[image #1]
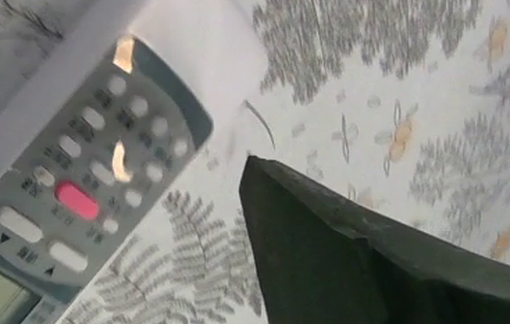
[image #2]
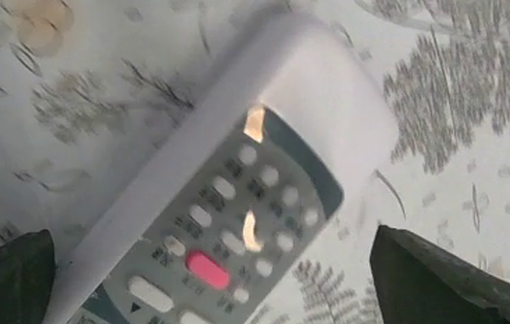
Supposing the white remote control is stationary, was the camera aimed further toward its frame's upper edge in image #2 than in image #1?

Yes.

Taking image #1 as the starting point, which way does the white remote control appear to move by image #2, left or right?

Right.

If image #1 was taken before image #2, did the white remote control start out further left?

Yes.

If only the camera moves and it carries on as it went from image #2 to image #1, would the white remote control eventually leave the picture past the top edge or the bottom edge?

The top edge.

